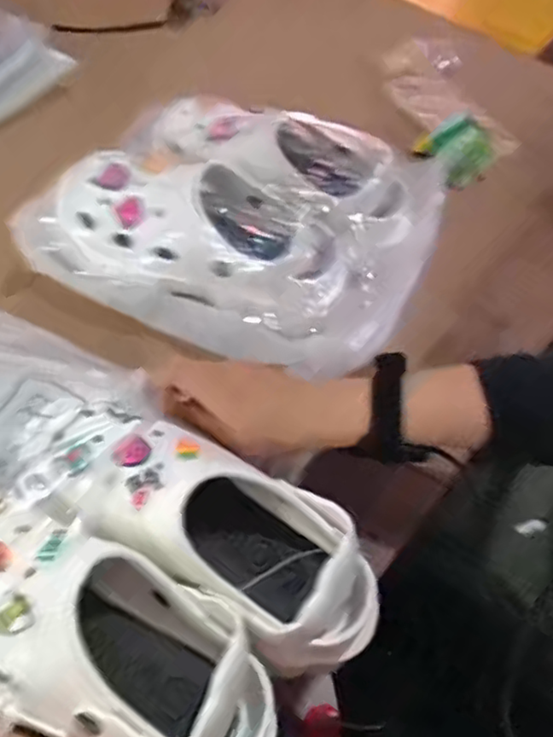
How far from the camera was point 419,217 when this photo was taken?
600 millimetres

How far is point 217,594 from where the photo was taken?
0.378m

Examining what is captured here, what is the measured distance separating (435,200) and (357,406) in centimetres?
26.5

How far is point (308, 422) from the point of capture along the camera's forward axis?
17.59 inches

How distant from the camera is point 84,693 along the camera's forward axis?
12.89 inches

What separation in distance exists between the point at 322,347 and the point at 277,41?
869 mm

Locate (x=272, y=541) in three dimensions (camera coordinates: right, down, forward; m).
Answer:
(-0.003, 0.117, 0.435)

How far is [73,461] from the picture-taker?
415mm

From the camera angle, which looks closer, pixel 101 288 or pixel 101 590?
pixel 101 590

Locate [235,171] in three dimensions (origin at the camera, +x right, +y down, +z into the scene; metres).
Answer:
(-0.035, -0.167, 0.561)

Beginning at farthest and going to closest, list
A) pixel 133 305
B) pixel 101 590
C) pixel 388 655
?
pixel 388 655 → pixel 133 305 → pixel 101 590

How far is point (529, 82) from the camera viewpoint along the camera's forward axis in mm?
772

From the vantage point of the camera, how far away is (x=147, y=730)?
324mm

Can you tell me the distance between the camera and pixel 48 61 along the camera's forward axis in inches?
28.07

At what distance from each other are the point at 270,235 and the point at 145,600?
27.7 centimetres

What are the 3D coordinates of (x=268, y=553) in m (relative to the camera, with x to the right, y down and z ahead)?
(-0.006, 0.123, 0.429)

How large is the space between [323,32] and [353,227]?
71.3 centimetres

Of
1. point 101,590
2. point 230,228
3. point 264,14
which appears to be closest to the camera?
point 101,590

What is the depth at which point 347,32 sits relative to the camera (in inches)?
41.64

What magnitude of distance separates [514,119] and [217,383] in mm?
605

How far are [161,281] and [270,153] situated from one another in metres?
0.144

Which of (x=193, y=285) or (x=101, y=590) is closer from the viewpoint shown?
(x=101, y=590)

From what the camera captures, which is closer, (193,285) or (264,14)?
(193,285)
